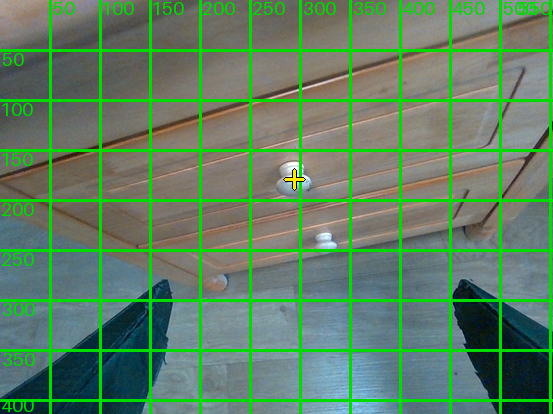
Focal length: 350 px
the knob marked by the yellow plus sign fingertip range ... 141 mm
